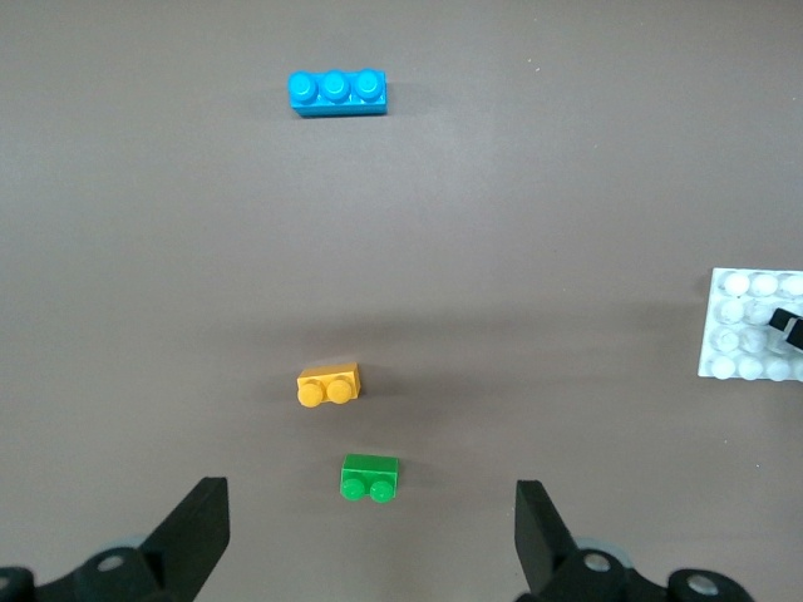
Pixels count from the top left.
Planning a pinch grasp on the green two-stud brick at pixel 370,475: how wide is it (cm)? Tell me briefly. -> 4.5 cm or so.
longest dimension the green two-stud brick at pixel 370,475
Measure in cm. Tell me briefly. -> It's about 6.4 cm long.
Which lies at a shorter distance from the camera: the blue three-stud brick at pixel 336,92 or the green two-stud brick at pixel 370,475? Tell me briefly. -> Closer: the blue three-stud brick
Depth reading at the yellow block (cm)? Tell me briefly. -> The yellow block sits about 52.1 cm away.
